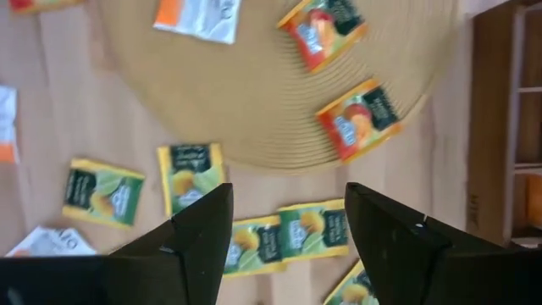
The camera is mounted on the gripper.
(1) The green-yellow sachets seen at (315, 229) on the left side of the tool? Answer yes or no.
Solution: No.
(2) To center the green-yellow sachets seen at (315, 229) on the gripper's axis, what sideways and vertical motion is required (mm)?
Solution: right 41, then down 135
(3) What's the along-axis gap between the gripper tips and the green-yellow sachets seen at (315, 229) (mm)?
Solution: 161
